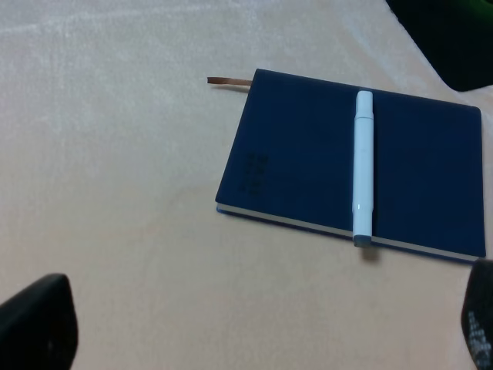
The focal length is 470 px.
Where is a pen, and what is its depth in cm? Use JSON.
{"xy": [362, 165], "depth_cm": 37.5}
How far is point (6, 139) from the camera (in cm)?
41.6
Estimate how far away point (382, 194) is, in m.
0.375
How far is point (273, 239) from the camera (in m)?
0.368
